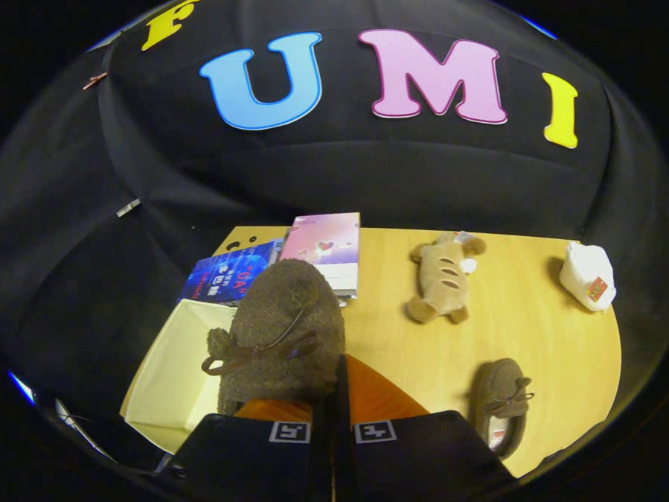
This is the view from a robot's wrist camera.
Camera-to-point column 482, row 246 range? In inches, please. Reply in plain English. In camera coordinates, point column 482, row 246 has a depth of 17.9 in.
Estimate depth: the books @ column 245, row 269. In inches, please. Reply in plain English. The camera is separated from the books @ column 245, row 269 by 20.3 in.
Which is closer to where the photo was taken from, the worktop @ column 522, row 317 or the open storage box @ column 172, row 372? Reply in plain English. In the comparison between the worktop @ column 522, row 317 and the open storage box @ column 172, row 372, the closer to the camera is the open storage box.
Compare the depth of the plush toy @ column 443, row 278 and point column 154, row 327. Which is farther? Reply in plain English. Out of the plush toy @ column 443, row 278 and point column 154, row 327, the one further from the camera is point column 154, row 327.
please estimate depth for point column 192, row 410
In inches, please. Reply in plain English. Point column 192, row 410 appears at a camera distance of 12.1 in.
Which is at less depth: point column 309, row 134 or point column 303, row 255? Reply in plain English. Of point column 309, row 134 and point column 303, row 255, nearest the camera position is point column 303, row 255.
